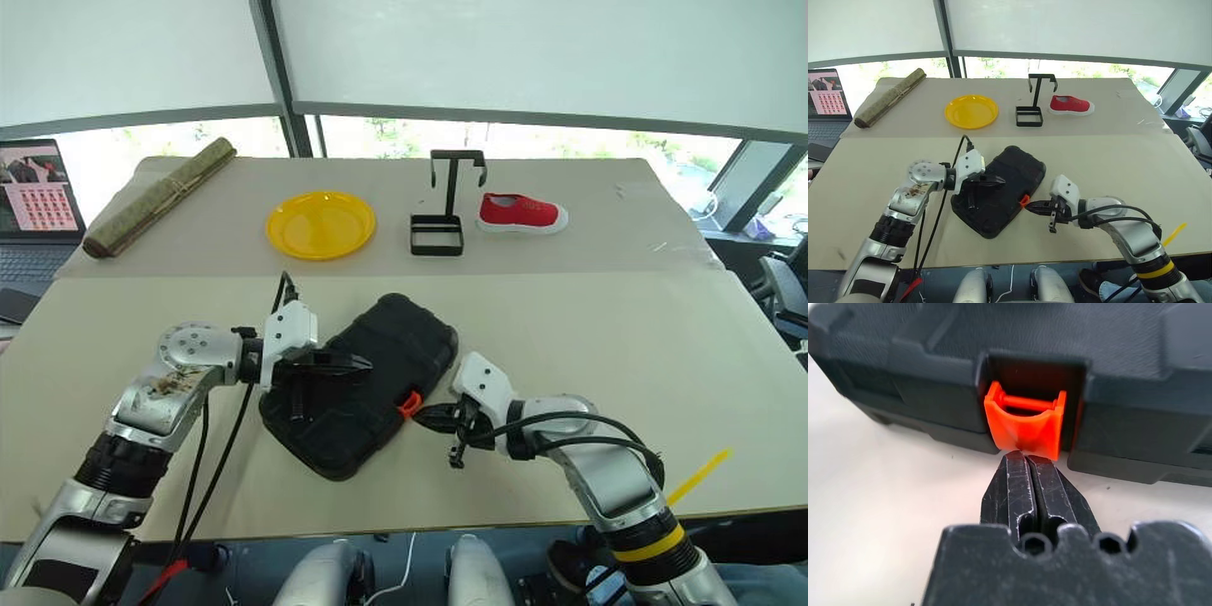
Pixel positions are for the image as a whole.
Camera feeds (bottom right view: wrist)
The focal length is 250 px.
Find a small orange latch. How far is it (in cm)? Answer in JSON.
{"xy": [1026, 423], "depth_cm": 7.5}
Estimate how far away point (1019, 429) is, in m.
0.079
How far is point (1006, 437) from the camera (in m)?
0.087
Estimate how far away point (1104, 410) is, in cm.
7.2
